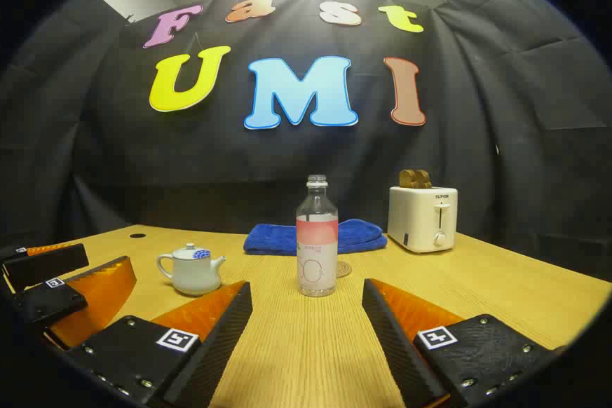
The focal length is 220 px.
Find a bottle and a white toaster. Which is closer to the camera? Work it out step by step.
Bottle: at (318, 213), depth ≈ 29.0 cm
White toaster: at (420, 206), depth ≈ 43.9 cm
Comparison: 29.0 < 43.9
Closer to the camera: bottle
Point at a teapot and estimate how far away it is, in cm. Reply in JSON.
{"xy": [193, 278], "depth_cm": 26.1}
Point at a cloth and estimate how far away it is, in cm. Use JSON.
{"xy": [271, 238], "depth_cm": 53.1}
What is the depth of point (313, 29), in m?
0.671
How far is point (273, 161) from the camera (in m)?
0.661
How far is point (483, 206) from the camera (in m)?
0.693
